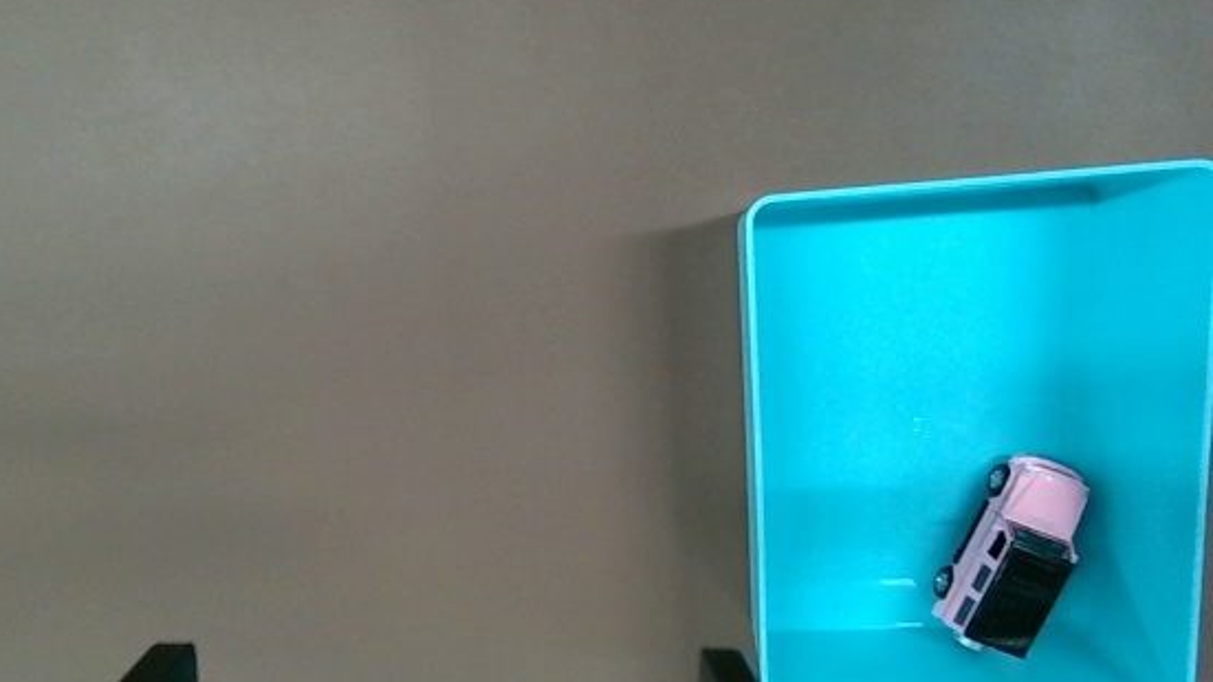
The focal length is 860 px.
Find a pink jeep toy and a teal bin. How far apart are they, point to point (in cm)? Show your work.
Pink jeep toy: pixel (1015, 562), depth ~ 52.6 cm
Teal bin: pixel (941, 331), depth ~ 55.8 cm
Offset across the image ~ 14.8 cm
Depth offset = 55.8 - 52.6 = 3.2 cm
Straight-line distance = sqrt(offset across the image**2 + depth offset**2) = sqrt(14.8**2 + 3.2**2) = 15.1 cm
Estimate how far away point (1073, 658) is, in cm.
54.7
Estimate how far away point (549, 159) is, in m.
0.563
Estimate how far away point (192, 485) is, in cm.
63.4
